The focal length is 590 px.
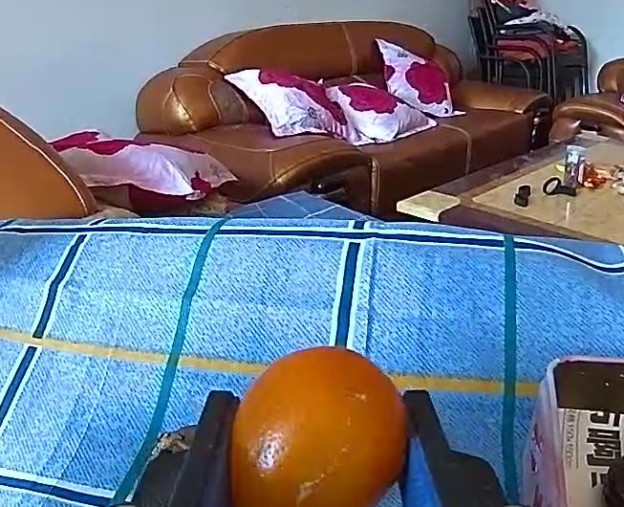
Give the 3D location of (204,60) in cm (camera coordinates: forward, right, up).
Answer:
(245.8, -47.4, 84.6)

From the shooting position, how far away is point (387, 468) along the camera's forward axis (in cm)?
10.1

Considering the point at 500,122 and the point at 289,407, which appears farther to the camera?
the point at 500,122

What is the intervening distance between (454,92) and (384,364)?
3228 millimetres

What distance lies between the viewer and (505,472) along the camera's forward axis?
227 mm

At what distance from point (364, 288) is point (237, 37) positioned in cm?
248.2

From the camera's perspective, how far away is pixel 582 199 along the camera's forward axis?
4.921 feet

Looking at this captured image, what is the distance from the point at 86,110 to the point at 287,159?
0.969 metres

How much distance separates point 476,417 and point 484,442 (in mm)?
12

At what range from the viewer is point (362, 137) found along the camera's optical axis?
2360 millimetres

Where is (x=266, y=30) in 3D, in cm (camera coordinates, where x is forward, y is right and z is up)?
(263.5, -21.7, 105.4)

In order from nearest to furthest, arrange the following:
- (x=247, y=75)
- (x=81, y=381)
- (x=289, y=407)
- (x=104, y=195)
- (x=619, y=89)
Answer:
1. (x=289, y=407)
2. (x=81, y=381)
3. (x=104, y=195)
4. (x=247, y=75)
5. (x=619, y=89)

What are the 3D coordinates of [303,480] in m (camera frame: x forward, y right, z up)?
(0.096, -0.001, -0.039)

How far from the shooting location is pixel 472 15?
390.7 cm

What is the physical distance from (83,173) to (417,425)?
133.2cm

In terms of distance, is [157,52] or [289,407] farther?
[157,52]

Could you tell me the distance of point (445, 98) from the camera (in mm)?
2979

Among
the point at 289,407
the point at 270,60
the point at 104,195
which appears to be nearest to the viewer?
the point at 289,407

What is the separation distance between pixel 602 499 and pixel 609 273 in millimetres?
125

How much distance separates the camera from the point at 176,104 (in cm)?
229.8

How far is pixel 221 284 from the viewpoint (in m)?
0.294

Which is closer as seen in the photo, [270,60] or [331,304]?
[331,304]

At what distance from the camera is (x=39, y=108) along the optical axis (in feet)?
6.991
